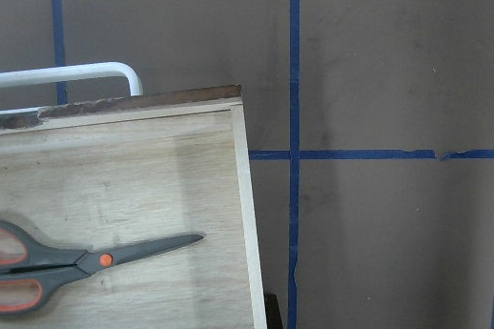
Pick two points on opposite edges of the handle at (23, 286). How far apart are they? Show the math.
Physical span ~ 3.2 cm
Edge pixels: (23, 273), (25, 311)
Span in the image = sqrt((25 - 23)**2 + (311 - 273)**2) = 38 px
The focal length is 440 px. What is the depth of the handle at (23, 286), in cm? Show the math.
Depth = focal length * physical span / span in the image = 440 * 3.2 / 38 = 37.1 cm
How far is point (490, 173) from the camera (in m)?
0.492
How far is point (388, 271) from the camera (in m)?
0.503
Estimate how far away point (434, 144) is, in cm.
48.5
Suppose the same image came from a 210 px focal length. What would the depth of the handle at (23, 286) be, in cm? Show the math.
Depth = focal length * physical span / span in the image = 210 * 3.2 / 38 = 17.7 cm
